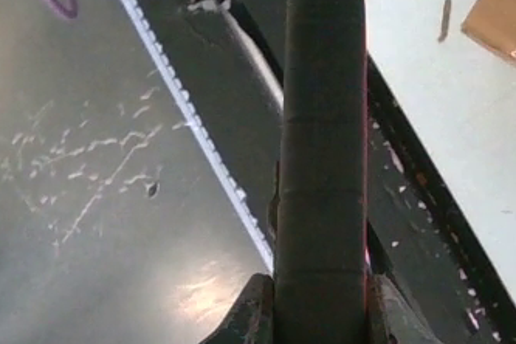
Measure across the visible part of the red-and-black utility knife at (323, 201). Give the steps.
Actual size ~ 1.6 cm
Opposite edges: (279, 201), (364, 201)
Apparent size = 364 - 279 = 85 px
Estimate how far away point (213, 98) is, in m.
0.504
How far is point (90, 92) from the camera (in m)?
0.550
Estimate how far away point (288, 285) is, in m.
0.119
